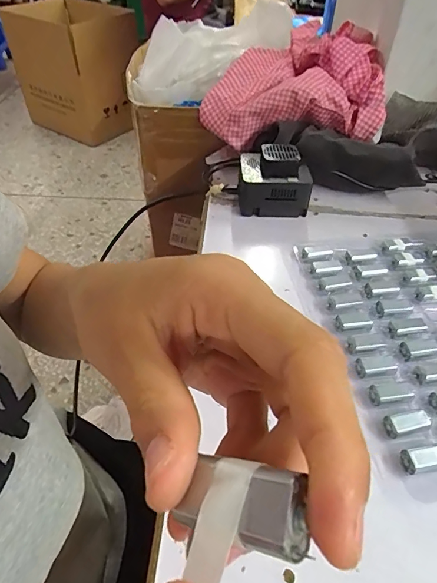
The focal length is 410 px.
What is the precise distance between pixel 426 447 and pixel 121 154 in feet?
6.797

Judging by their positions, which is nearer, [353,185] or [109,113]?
[353,185]

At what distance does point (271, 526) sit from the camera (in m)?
0.074

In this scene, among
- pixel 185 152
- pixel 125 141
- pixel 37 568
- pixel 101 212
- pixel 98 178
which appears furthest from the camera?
pixel 125 141

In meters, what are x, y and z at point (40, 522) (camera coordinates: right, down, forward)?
(-0.112, 0.145, 0.256)

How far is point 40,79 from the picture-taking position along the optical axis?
2.075 m

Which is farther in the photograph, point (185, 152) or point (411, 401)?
point (185, 152)

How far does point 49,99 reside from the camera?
82.00 inches

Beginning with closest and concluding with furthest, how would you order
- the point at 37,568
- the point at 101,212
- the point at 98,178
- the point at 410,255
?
the point at 37,568 → the point at 410,255 → the point at 101,212 → the point at 98,178

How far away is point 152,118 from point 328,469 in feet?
1.892

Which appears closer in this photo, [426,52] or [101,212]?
[426,52]

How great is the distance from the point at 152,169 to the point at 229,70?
7.06 inches

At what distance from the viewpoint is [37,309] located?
301 mm

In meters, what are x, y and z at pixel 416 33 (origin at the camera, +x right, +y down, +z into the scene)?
(0.251, -0.327, 0.518)

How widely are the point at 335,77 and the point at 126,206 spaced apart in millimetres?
1427

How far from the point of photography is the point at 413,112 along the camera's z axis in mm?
537

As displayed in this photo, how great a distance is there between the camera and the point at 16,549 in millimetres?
238

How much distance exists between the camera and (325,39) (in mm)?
563

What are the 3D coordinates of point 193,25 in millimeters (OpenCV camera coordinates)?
(-45, -482, 739)

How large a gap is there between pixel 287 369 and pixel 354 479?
0.086 feet

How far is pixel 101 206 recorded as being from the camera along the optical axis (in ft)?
5.671

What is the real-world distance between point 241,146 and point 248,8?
1.181m

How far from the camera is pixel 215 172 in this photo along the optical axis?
54.0 centimetres
